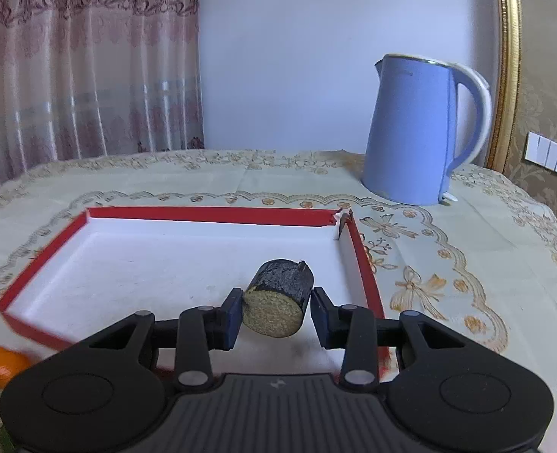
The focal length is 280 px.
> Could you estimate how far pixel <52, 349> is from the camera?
6.2 inches
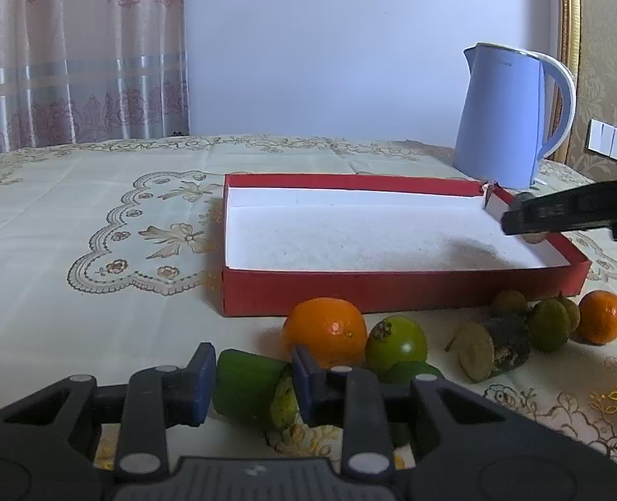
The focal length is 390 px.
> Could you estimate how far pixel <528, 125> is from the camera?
21.2 inches
